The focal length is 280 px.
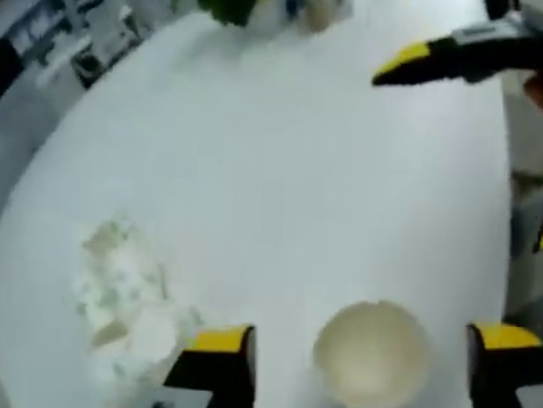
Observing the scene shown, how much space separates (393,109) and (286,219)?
234 mm

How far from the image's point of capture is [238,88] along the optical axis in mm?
503

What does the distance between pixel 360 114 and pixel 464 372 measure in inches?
14.04

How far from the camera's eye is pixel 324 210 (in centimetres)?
31.0

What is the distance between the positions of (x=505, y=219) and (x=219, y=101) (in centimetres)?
48.4

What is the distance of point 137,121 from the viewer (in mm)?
543

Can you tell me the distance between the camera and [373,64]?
461 mm

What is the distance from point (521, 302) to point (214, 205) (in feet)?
1.227

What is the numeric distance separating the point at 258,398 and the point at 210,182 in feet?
0.872

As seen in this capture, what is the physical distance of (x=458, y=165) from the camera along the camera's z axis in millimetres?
296

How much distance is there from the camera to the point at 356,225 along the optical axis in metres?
0.290

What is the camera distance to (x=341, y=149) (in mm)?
354

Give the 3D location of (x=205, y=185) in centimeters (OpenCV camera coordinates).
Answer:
(-9.2, -2.5, 37.9)

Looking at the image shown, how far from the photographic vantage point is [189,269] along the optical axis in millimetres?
313

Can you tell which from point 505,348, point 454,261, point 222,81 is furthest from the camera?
point 222,81

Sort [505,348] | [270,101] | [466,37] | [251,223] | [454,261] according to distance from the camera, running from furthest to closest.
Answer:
[270,101]
[251,223]
[454,261]
[466,37]
[505,348]

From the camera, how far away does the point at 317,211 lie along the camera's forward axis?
1.022ft

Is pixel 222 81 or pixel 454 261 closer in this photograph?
pixel 454 261

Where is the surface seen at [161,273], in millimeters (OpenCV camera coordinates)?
(-138, 80, 318)

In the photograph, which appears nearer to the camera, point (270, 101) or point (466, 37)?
point (466, 37)

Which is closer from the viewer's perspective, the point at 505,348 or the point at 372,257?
the point at 505,348

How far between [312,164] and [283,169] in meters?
0.038

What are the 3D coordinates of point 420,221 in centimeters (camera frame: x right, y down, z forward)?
(15.7, 1.9, 27.2)
